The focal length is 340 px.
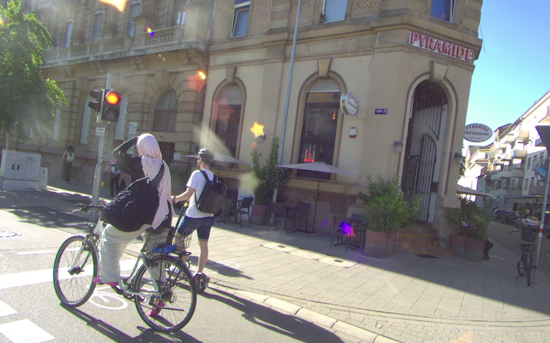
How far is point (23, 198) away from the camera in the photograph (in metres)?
11.2

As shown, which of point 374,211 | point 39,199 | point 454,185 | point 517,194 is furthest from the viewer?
point 517,194

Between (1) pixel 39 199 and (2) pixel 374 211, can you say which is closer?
(2) pixel 374 211

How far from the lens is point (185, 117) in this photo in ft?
47.6

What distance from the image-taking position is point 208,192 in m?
4.62

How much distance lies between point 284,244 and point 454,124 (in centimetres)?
638

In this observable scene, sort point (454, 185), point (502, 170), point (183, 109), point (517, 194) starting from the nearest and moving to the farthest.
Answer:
point (454, 185)
point (183, 109)
point (517, 194)
point (502, 170)

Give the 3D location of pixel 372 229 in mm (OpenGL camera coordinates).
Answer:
(2780, -1587, -9513)

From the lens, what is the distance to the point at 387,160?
9.67 meters

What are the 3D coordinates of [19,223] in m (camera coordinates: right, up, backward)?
(-5.65, -1.12, -7.68)

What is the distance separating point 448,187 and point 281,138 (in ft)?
17.8

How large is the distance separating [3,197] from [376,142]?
1162cm

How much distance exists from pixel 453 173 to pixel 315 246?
5094 millimetres

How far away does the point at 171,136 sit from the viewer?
1531 cm

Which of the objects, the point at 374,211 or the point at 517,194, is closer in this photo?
the point at 374,211

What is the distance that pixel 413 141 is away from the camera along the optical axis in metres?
11.8

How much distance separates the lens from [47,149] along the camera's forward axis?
69.9 ft

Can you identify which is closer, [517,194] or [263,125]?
[263,125]

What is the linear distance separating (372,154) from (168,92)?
1045cm

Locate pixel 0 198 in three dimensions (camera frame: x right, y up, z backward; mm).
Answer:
(-8381, -809, -10650)

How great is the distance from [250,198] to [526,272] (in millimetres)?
7525

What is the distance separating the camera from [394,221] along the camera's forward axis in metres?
8.32

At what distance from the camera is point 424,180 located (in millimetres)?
10876
